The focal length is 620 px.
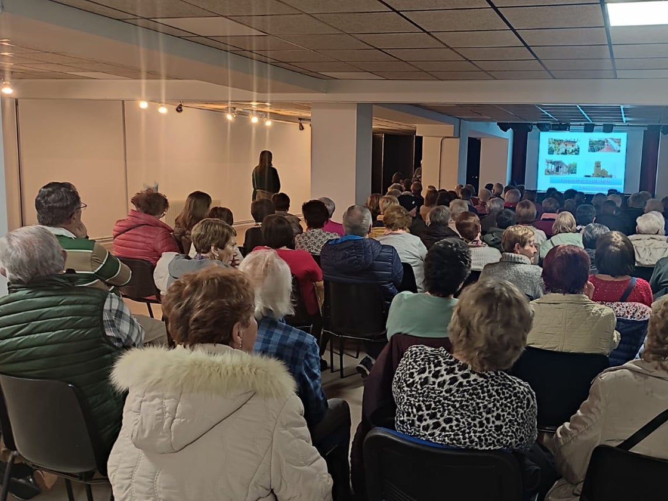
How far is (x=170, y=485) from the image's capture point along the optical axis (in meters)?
1.56

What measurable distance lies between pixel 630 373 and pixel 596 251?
5.27 feet

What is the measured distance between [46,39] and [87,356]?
2.90 meters

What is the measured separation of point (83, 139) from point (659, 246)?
834 centimetres

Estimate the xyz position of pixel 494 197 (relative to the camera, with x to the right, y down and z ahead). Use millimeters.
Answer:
(2225, -731, 8533)

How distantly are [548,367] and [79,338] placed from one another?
176cm

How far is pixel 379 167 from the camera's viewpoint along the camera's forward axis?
773 inches

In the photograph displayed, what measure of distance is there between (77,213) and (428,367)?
232 cm

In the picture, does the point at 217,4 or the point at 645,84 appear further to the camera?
the point at 645,84

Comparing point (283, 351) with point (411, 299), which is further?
point (411, 299)

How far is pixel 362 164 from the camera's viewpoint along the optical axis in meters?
8.28

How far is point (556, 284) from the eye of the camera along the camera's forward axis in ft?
8.90

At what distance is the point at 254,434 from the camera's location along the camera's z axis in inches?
62.0

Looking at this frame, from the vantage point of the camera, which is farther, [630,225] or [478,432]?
[630,225]

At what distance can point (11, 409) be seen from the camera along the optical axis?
7.03 feet

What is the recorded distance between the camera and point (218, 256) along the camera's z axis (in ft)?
11.7

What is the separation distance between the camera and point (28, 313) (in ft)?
6.94

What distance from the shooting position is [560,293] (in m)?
2.72

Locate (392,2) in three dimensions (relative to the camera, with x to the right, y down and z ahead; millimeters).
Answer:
(320, -1350, 3359)

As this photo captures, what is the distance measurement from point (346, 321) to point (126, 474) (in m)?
2.46

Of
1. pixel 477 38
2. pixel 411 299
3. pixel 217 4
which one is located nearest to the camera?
pixel 411 299

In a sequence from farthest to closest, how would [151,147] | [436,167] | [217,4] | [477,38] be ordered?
[436,167] → [151,147] → [477,38] → [217,4]

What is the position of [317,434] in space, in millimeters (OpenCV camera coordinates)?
(-57, 644, 2165)
